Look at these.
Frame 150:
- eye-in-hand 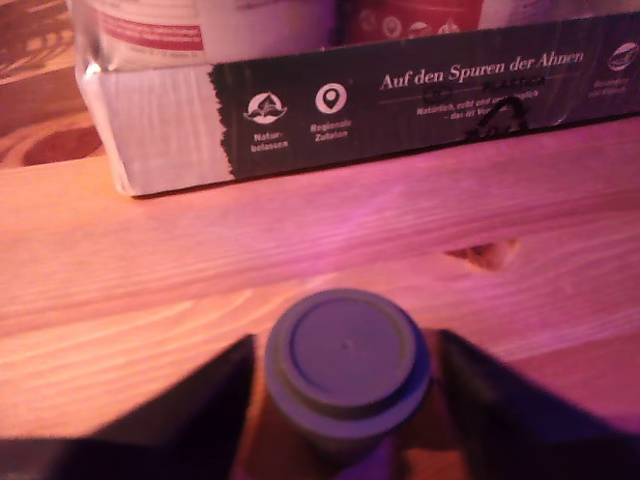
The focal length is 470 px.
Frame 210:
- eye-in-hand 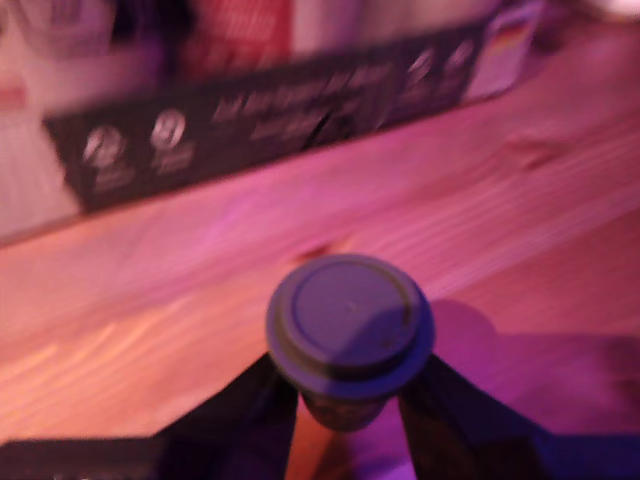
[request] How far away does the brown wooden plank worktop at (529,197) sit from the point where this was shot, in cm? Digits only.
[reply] 23.9
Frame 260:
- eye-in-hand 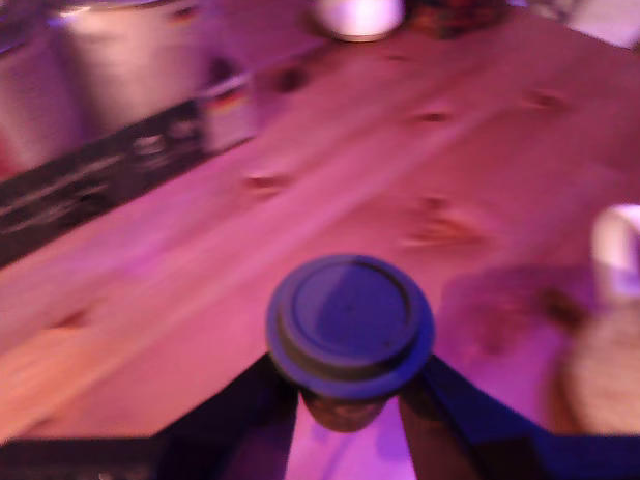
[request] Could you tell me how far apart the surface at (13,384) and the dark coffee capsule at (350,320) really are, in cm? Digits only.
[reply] 22.5
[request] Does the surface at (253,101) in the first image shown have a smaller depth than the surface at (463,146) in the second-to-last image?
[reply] Yes.
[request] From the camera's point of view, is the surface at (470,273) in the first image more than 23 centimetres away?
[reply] No.
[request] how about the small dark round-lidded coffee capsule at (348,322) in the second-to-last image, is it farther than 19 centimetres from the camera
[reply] No.
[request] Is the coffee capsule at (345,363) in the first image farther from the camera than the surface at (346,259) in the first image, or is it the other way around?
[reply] surface at (346,259) in the first image
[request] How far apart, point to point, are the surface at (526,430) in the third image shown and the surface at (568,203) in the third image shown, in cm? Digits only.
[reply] 30.2
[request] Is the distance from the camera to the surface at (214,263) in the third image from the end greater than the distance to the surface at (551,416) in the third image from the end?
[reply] Yes.
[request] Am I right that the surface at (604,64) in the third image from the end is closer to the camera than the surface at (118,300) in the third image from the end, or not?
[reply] No.
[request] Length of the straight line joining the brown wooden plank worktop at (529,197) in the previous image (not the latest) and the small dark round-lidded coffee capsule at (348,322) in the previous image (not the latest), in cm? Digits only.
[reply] 18.1
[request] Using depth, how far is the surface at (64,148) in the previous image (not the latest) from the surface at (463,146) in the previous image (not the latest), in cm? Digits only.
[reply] 19.6
